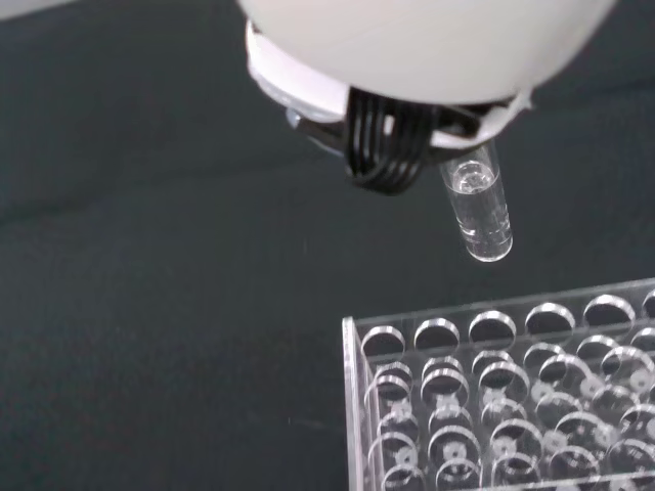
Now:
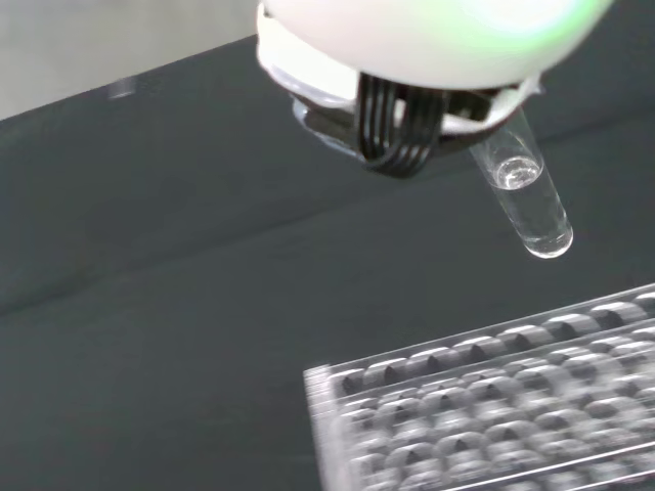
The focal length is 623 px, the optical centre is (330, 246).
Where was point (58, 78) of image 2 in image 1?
out of view
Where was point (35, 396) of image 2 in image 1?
[26, 318]
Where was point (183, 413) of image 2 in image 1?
[188, 356]
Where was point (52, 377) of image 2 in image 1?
[47, 300]
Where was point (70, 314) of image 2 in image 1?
[72, 232]
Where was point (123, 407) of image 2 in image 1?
[121, 341]
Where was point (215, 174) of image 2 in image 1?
[246, 95]
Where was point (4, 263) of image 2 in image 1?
[7, 170]
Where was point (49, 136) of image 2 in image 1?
[69, 38]
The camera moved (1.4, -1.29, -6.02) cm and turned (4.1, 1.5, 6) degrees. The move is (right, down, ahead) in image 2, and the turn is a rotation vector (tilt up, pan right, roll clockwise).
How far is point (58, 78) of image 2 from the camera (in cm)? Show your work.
Match in image 1: out of view, so can't triangulate
Estimated depth: about 108.2 cm
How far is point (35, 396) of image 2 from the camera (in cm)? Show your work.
Match in image 1: (26, 318)
Lens distortion: small
Without the rotation = (26, 318) rotated by (-4.1, -1.5, -6) degrees = (13, 398)
Parallax in x = 13 - 35 = -22 px
Pixels from centre = 13 - 330 = -317 px
Depth = (focal length * move right - pixels from centre * move ahead) / parallax = (623 * 1.4 - (-317) * (-6.02)) / (-22) = (872.2 - 1908.34) / (-22) = -1036.14 / (-22) = 47.1 cm
